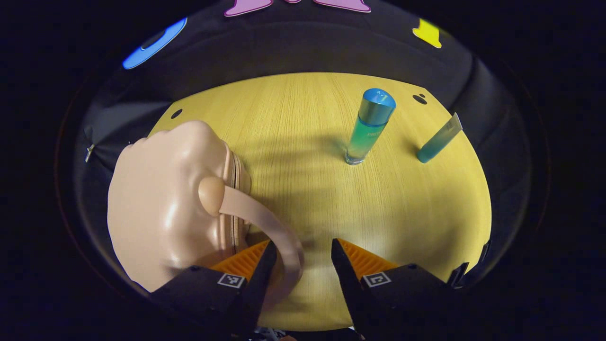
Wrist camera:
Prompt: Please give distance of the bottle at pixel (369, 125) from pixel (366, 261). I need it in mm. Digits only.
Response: 152

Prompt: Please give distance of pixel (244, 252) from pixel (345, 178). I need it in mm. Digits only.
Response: 181

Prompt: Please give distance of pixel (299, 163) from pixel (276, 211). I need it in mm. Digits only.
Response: 93

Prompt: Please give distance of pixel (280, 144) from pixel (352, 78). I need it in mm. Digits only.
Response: 342

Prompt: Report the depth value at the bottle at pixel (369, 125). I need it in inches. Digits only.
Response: 5.9

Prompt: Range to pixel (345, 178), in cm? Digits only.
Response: 22.8

